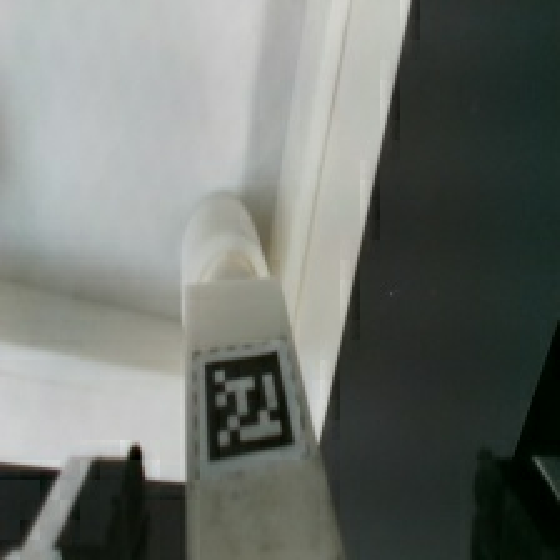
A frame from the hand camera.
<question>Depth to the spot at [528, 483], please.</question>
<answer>76mm</answer>
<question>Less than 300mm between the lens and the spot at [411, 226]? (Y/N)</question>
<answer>Y</answer>
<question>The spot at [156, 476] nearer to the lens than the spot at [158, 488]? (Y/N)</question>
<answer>Y</answer>
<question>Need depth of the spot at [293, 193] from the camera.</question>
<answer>147mm</answer>
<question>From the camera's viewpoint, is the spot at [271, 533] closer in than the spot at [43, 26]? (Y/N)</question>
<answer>Y</answer>
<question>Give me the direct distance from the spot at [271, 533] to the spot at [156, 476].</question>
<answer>88mm</answer>
